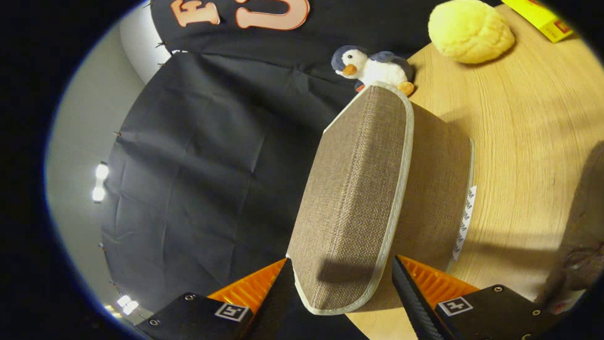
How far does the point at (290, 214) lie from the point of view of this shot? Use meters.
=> 0.884 meters
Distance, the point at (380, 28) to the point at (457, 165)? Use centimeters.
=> 60.3 centimeters
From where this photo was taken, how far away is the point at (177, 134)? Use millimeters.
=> 929 millimeters
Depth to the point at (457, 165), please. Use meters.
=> 0.195 meters
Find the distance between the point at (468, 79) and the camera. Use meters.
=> 0.228 meters
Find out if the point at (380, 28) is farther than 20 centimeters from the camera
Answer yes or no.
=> yes
